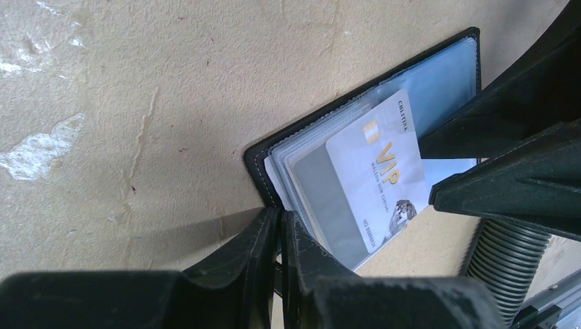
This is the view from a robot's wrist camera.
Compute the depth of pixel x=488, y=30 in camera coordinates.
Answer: 18.8 centimeters
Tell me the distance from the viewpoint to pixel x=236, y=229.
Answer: 14.6 centimeters
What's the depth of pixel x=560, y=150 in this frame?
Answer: 11.4 centimeters
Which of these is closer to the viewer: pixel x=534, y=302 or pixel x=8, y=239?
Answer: pixel x=8, y=239
